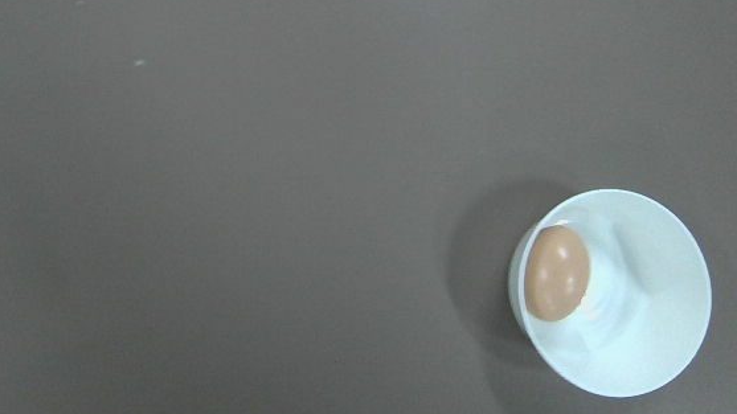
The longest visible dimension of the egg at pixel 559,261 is six centimetres.
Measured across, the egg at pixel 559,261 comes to four centimetres.
